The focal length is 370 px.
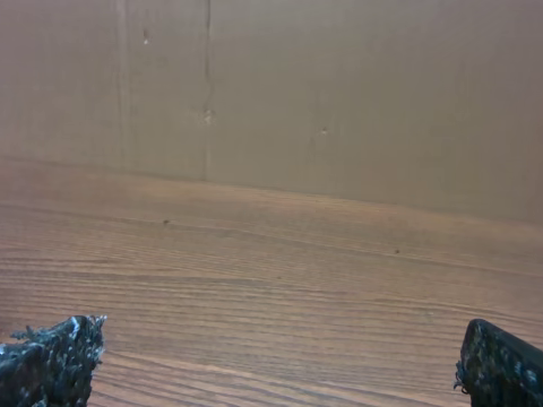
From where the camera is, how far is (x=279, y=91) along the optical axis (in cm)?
57.3

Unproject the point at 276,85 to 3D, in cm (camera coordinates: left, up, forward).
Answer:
(-0.8, 18.4, 57.0)

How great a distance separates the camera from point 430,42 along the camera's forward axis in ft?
1.70

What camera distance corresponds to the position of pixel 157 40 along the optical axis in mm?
566

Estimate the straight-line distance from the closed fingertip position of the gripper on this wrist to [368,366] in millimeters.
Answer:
256

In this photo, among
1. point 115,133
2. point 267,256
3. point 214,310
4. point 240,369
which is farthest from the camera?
point 115,133

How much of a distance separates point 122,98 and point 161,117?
6.8 cm

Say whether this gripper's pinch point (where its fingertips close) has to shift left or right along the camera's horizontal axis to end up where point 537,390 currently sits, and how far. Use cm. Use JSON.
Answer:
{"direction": "right", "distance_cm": 4.6}

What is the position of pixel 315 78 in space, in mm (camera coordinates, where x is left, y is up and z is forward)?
(-67, 191, 559)

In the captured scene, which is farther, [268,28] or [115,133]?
[115,133]

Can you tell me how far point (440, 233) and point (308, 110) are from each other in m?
0.28

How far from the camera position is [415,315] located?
374 millimetres

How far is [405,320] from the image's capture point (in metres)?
0.37

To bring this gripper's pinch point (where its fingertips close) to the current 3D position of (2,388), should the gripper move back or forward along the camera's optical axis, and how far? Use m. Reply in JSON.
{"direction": "back", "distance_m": 0.028}

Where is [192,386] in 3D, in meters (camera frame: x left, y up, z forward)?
(0.061, -0.142, 0.287)

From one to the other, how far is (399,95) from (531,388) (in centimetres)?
54.6

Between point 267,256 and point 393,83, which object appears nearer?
point 267,256

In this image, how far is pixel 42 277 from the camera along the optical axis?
0.39m

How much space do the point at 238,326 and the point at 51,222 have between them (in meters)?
0.31

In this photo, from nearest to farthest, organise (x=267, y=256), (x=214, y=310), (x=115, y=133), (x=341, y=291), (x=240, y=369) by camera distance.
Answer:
1. (x=240, y=369)
2. (x=214, y=310)
3. (x=341, y=291)
4. (x=267, y=256)
5. (x=115, y=133)

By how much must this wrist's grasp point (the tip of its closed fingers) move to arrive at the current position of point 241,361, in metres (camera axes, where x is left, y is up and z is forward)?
(0.028, -0.099, 0.217)

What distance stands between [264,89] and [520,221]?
0.48 meters

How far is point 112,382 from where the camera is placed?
0.28 metres

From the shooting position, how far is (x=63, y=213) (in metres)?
0.51

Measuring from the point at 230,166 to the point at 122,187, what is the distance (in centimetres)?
17.6

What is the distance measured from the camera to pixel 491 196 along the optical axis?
0.60 meters

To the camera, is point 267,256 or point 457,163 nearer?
point 267,256
